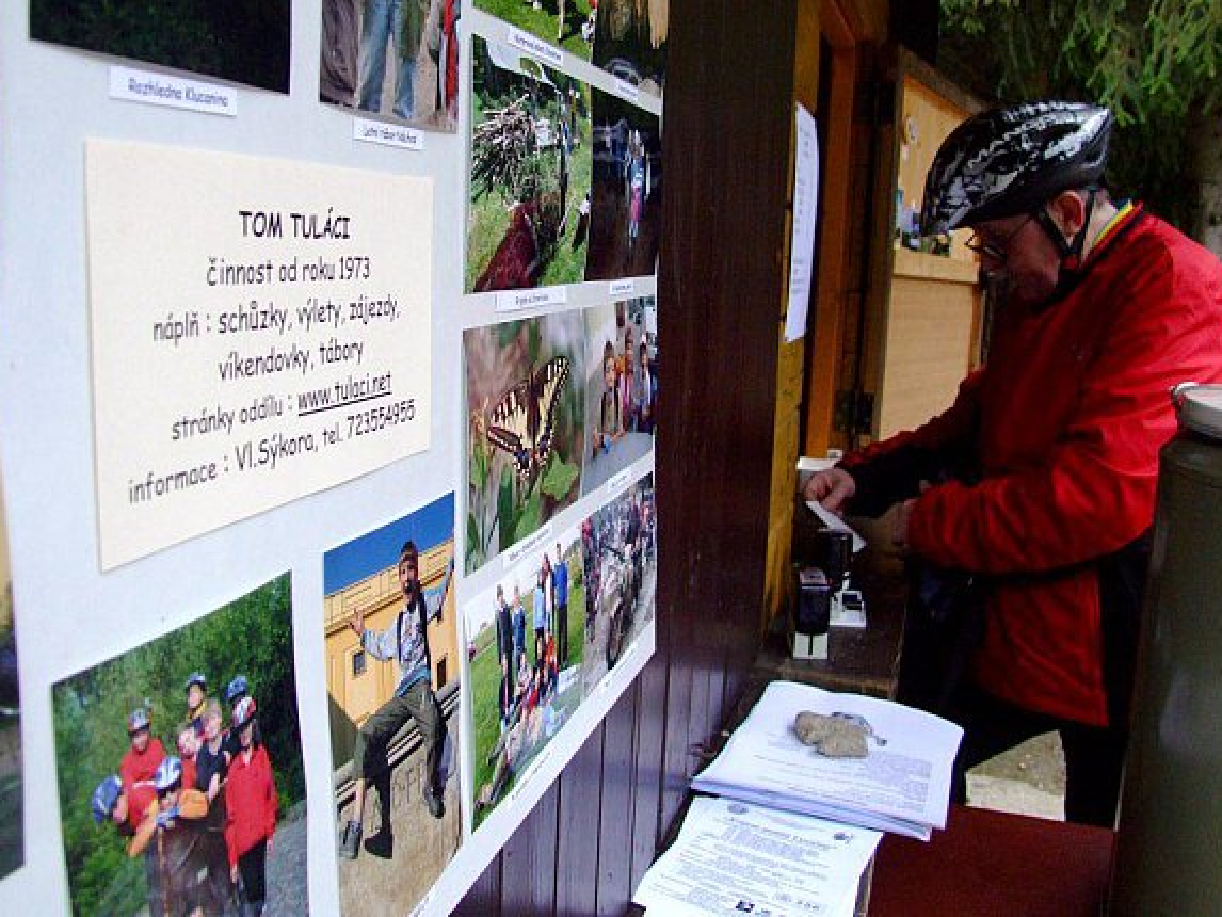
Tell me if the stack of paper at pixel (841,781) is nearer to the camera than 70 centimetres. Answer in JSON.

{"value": false}

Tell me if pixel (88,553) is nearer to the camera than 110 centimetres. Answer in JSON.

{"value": true}

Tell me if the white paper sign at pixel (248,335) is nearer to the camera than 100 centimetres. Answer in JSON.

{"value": true}

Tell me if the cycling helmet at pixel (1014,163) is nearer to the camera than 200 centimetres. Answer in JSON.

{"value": true}

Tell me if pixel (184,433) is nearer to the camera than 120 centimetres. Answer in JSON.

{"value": true}

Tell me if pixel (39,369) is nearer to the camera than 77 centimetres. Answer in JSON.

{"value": true}

